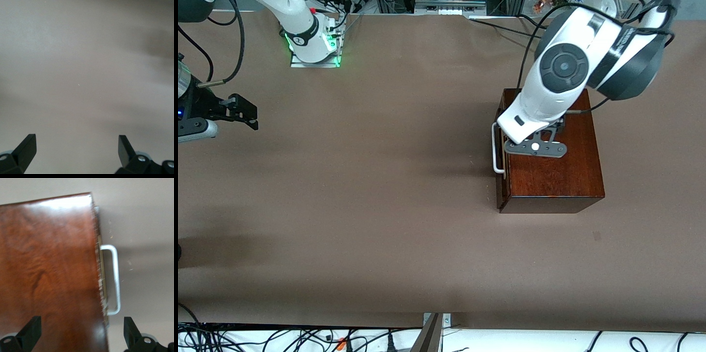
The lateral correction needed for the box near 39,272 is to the left.
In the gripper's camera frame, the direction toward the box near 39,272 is up.
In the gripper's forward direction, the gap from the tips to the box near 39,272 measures 9 cm.
